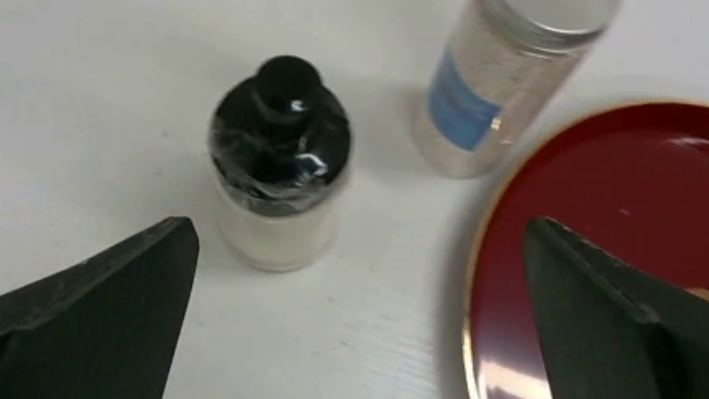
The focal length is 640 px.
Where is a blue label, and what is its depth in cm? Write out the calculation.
Position in the image: (463, 116)
Edge pixels: (433, 81), (485, 135)
Size in pixels = √((485 - 433)² + (135 - 81)²) = 75 px
True size ≈ 3.9 cm
Distance from the camera = focal length × true size / size in pixels = 640 × 3.9 / 75 = 33.3 cm
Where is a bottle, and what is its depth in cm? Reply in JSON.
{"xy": [279, 132], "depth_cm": 23.1}
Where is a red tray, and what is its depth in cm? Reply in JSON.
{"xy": [706, 197], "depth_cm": 40.1}
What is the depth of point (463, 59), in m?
0.29
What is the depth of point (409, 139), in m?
0.39
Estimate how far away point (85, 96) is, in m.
0.36
